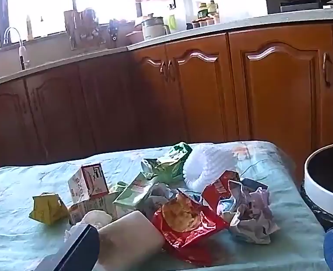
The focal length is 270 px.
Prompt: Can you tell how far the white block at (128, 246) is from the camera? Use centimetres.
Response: about 25.8 cm

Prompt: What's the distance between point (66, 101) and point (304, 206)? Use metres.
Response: about 1.522 m

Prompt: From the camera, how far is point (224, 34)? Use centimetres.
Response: about 102.3 cm

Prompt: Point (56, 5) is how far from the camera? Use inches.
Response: about 77.2 in

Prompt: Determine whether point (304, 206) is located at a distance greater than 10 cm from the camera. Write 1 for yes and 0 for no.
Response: 1

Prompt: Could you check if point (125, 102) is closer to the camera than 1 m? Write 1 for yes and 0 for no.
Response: 0

